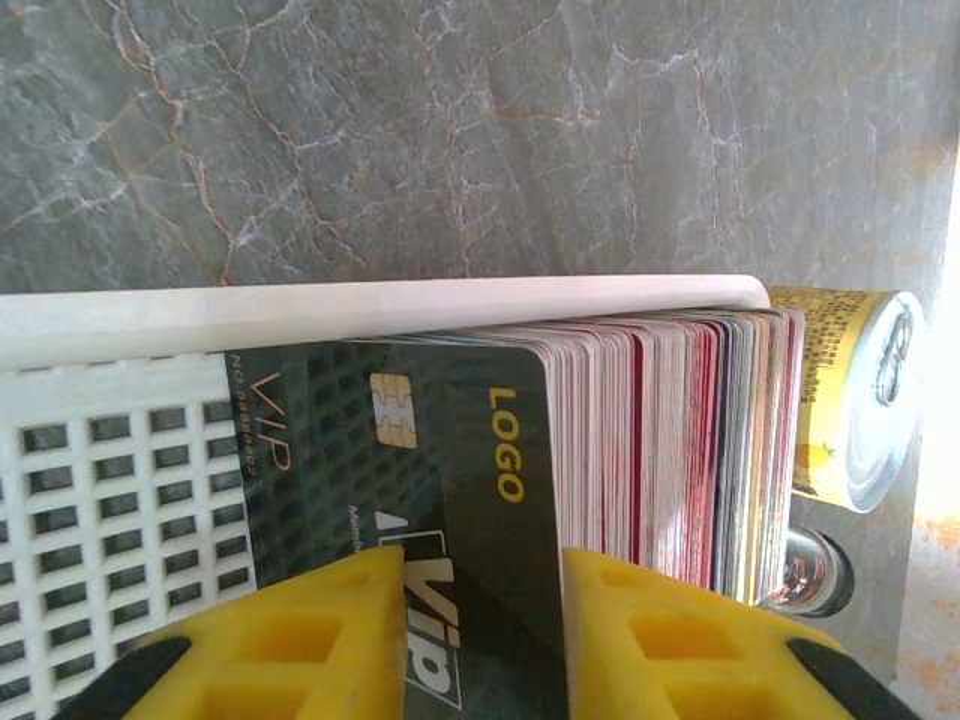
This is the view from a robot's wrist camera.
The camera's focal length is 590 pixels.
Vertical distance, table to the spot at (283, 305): 4.2 cm
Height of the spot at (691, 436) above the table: 6.4 cm
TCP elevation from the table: 5.9 cm
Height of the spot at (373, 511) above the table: 4.3 cm
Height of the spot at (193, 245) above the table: 0.0 cm
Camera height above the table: 12.5 cm
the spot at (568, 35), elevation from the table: 0.0 cm
